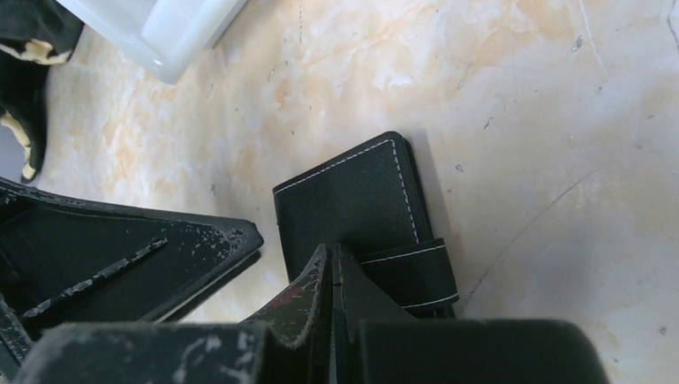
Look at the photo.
Is the strap near x=414, y=271 more in the foreground than the spot at x=657, y=148?
[1] Yes [2] No
Answer:
2
Find the depth of the spot at x=661, y=11.
[1] 53 millimeters [2] 97 millimeters
Answer:
2
what is distance of the spot at x=247, y=237 to the camera
[1] 76 millimeters [2] 38 millimeters [3] 154 millimeters [4] 312 millimeters
Answer:
3
I'd like the distance from the camera to the spot at x=274, y=165.
[1] 102 millimeters [2] 204 millimeters [3] 410 millimeters
Answer:
2
hey which is further back, the spot at x=192, y=44 or the spot at x=495, y=165
[1] the spot at x=495, y=165 [2] the spot at x=192, y=44
Answer:
2
Checking: how far is the spot at x=456, y=5 from my camera right now?
[1] 135 millimeters [2] 248 millimeters [3] 457 millimeters
Answer:
1
In the actual world, the strap near x=414, y=271 is how far from the spot at x=192, y=44?
[1] 297 millimeters [2] 163 millimeters
Answer:
2
